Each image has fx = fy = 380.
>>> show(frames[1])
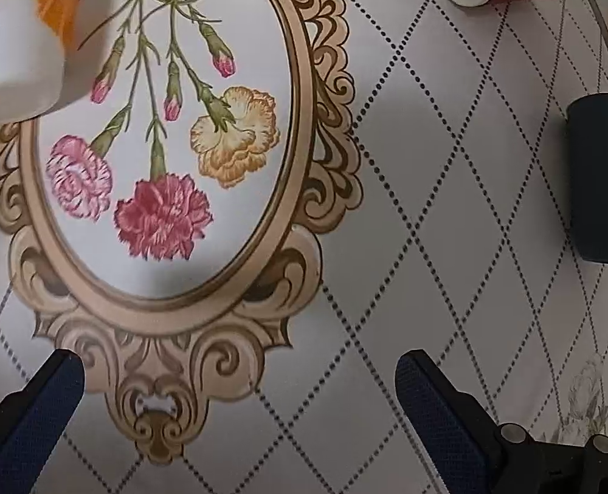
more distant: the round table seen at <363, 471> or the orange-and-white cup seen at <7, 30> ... The round table.
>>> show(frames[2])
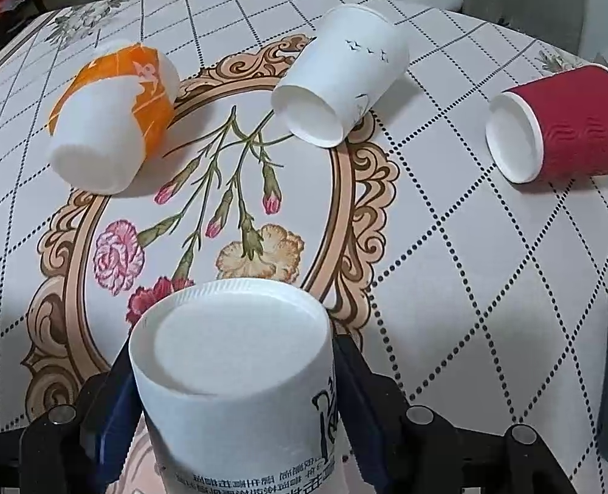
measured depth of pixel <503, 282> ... 22 cm.
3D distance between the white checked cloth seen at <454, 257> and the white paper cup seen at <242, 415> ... 19 cm.
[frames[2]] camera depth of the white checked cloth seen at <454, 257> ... 23 cm.
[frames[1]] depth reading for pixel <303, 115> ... 19 cm.
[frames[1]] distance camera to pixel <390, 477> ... 20 cm.
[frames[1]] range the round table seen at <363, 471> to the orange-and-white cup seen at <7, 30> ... 30 cm.
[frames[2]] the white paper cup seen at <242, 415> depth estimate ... 7 cm.
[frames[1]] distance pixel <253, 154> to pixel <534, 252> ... 19 cm.
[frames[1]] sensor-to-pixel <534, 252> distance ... 22 cm.
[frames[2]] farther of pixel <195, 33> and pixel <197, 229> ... Pixel <195, 33>.
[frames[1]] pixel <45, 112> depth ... 16 cm.
